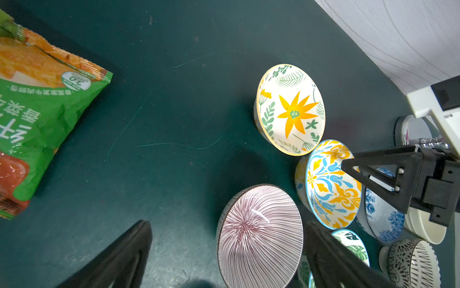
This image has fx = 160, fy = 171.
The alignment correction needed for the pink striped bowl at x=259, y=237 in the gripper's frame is 4.3 cm right and 12.1 cm down.
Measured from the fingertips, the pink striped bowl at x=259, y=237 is 15.0 cm away.
